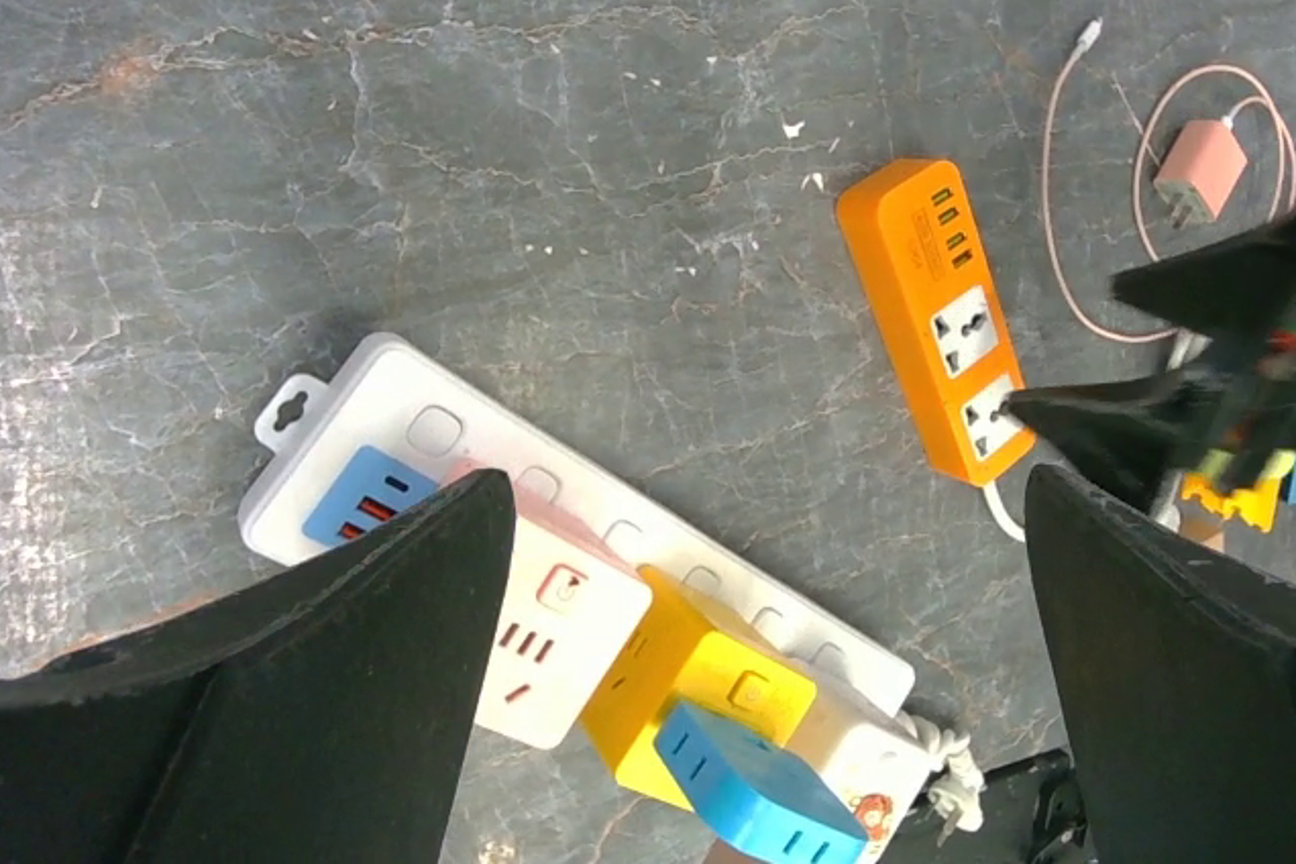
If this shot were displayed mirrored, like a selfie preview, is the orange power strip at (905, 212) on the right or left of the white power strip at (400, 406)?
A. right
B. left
B
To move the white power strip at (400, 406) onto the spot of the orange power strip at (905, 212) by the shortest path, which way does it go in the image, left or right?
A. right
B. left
A
